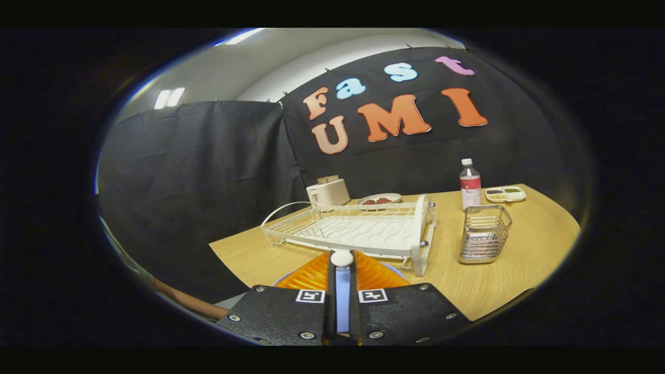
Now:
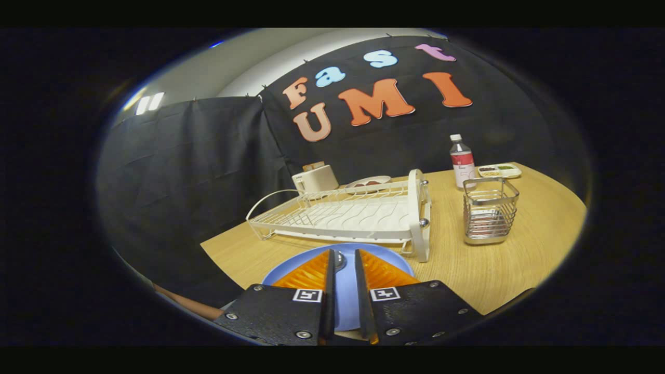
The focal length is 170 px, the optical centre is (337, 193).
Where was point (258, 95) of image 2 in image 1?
[279, 102]
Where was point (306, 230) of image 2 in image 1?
[317, 242]
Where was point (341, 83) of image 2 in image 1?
[361, 97]
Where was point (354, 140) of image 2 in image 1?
[369, 155]
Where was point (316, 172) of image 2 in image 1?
[330, 186]
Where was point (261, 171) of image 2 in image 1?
[275, 178]
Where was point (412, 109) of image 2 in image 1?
[428, 127]
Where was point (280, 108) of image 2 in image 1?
[299, 117]
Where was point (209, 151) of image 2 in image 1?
[226, 154]
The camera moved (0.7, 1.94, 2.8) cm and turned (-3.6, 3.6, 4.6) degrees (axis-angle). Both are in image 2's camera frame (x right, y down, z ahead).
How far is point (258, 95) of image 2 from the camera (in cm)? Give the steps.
In image 1: (279, 102)
Lens distortion: too large to triangulate
Depth ≈ 106.2 cm
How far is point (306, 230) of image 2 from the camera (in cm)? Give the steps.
In image 1: (317, 242)
Lens distortion: too large to triangulate
Depth ≈ 34.0 cm
